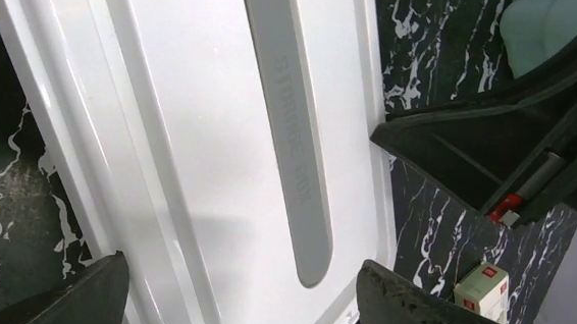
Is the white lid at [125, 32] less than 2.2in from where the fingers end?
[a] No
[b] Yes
a
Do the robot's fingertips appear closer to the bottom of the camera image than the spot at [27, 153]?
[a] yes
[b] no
a
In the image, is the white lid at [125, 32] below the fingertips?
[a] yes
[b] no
b
